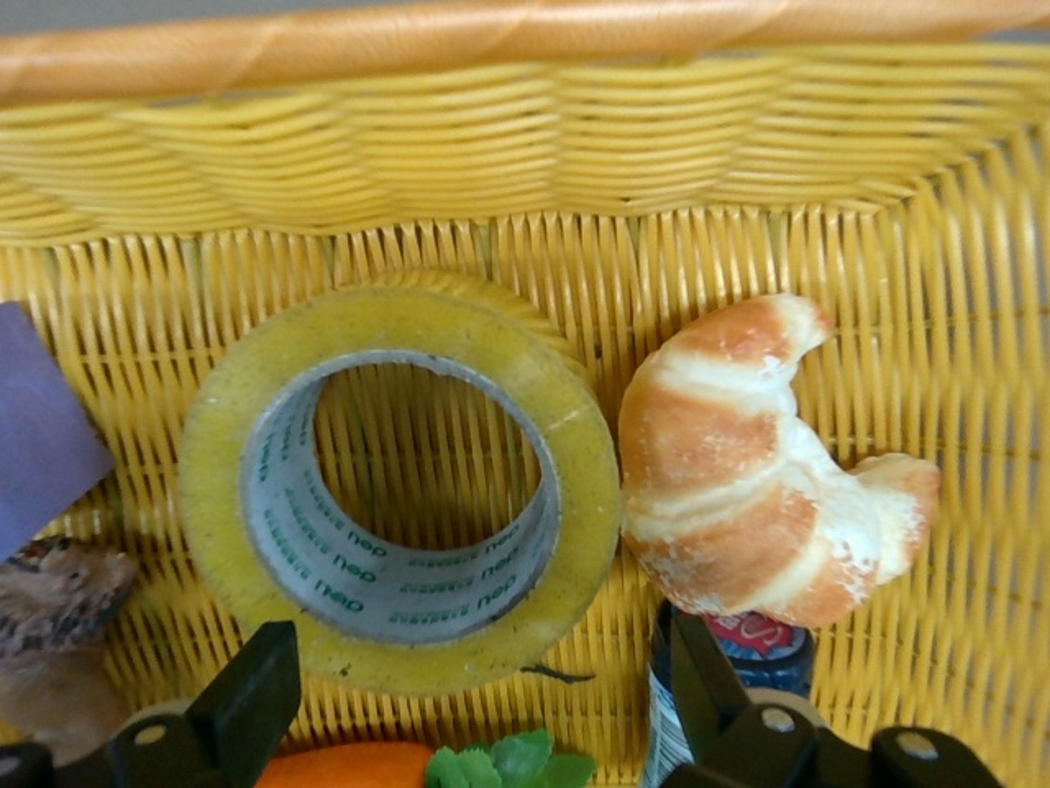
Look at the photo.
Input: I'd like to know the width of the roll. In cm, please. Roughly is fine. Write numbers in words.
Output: eleven centimetres
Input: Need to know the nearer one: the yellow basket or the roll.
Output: the yellow basket
